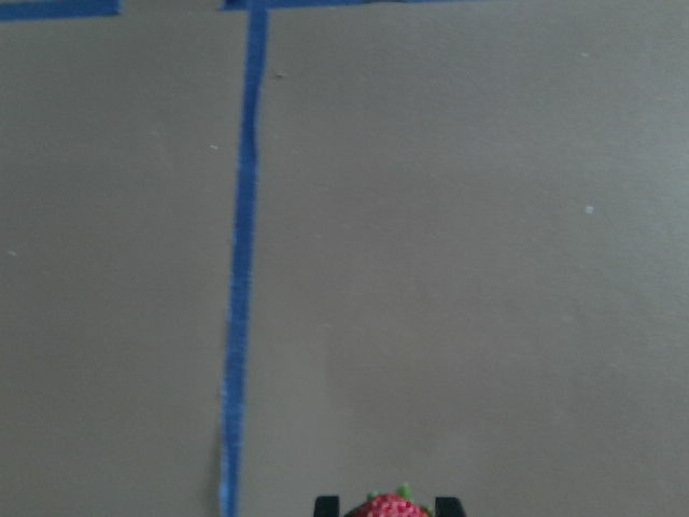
1. At what distance from the camera does point (x=159, y=379) appear?
22.3 cm
2. I'm checking: point (x=352, y=432) further than 50 cm from the camera? Return a boolean.
false
3. what is distance of point (x=601, y=152) to the camera
20.0 cm
